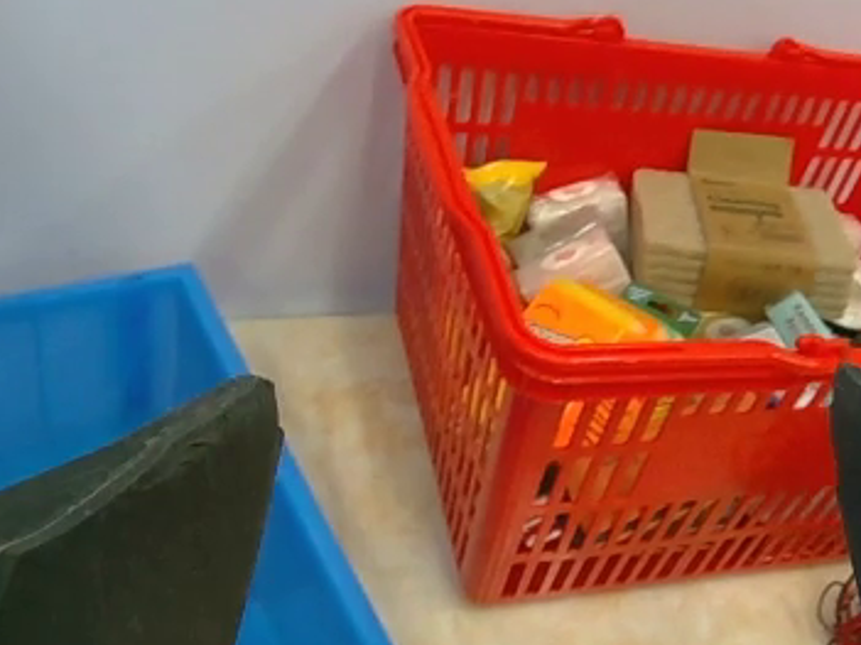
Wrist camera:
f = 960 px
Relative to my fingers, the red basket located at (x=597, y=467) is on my right.
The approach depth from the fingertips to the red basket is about 14.7 cm.
